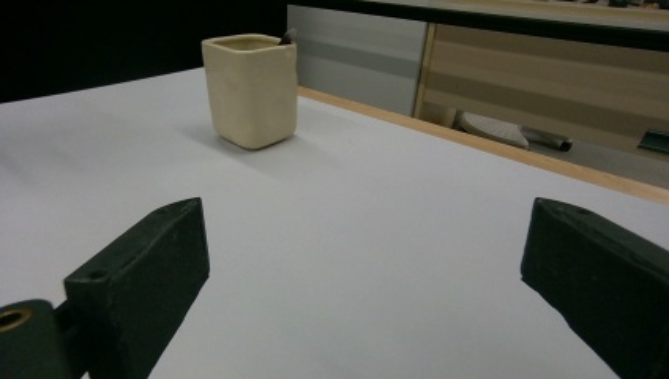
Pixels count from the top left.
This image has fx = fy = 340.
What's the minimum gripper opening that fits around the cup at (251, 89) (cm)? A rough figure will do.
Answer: Approximately 10 cm.
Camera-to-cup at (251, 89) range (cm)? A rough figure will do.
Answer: Approximately 34 cm.
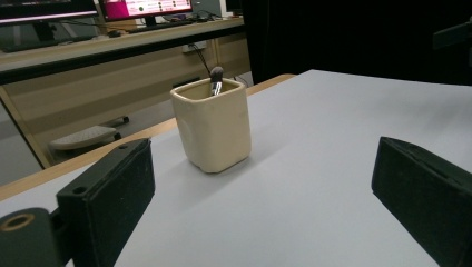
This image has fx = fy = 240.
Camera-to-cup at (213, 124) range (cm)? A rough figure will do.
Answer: Approximately 29 cm.
